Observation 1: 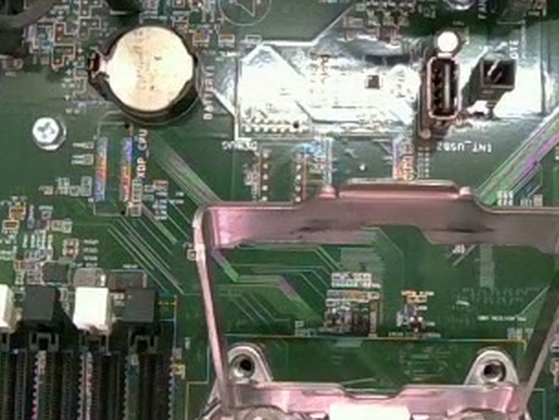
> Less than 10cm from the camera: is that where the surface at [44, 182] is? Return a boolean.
false
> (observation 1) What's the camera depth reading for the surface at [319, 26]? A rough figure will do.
approximately 17cm
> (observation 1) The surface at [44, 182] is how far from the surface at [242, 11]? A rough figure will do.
approximately 6cm
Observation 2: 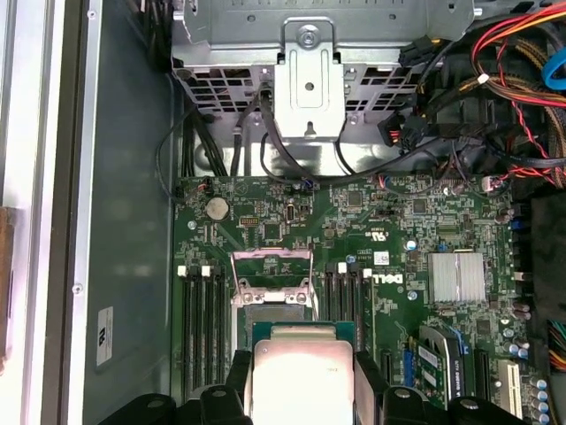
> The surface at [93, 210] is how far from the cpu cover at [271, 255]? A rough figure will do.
approximately 17cm
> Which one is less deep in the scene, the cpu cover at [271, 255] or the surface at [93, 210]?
the surface at [93, 210]
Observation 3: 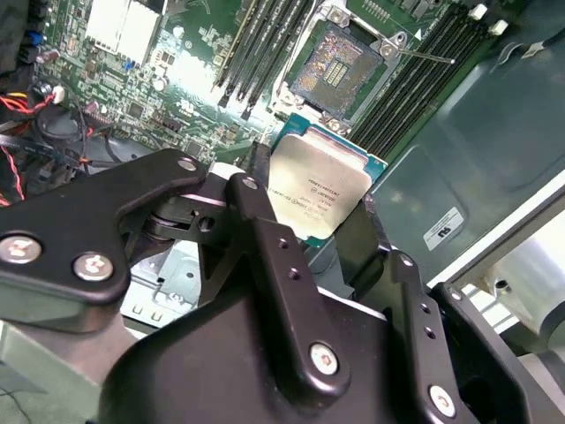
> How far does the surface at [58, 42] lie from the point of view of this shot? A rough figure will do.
approximately 27cm
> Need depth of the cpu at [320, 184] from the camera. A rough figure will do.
approximately 14cm
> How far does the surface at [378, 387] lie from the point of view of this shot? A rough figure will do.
approximately 7cm
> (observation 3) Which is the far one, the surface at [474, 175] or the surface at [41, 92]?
the surface at [41, 92]
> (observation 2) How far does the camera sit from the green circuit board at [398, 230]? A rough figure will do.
approximately 31cm
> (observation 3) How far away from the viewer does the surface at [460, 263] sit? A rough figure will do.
approximately 19cm
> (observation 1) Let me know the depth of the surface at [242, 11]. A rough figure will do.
approximately 17cm
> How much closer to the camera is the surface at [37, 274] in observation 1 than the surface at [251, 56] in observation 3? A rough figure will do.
10cm
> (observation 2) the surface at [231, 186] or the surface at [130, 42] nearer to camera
the surface at [130, 42]
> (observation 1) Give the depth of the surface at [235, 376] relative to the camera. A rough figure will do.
approximately 16cm
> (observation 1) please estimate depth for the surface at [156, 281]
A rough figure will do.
approximately 17cm
